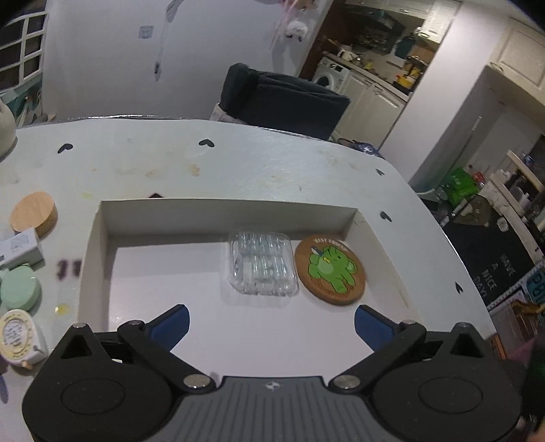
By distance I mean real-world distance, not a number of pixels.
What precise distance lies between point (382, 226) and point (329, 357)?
27.5cm

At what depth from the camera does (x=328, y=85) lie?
7.643 feet

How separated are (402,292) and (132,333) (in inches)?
10.89

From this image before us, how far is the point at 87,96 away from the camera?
2.327 ft

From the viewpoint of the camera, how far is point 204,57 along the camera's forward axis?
0.772m

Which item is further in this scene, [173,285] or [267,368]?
[173,285]

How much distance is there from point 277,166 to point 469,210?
1.498 meters

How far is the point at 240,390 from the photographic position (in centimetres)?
5.7

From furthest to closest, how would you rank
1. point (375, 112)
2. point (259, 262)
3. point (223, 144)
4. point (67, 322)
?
point (375, 112)
point (223, 144)
point (259, 262)
point (67, 322)

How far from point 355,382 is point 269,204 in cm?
23.6

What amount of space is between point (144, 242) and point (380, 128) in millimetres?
2107

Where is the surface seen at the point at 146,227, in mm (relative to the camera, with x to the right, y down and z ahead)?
(-130, -21, 243)

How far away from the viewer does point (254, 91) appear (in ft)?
1.855

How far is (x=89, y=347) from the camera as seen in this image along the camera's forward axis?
0.067m

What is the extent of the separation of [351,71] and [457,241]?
74.86 inches

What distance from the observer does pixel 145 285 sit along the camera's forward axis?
0.717 ft

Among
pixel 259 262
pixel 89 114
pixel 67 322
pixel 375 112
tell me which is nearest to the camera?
pixel 67 322

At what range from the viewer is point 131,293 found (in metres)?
0.208

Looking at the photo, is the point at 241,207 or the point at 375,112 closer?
the point at 241,207

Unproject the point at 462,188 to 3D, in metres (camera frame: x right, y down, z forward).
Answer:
(1.386, -0.437, 1.435)

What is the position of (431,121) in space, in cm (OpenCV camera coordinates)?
(109.4, -87.0, 132.9)

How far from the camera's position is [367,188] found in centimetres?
48.9

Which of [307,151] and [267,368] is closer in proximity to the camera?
[267,368]
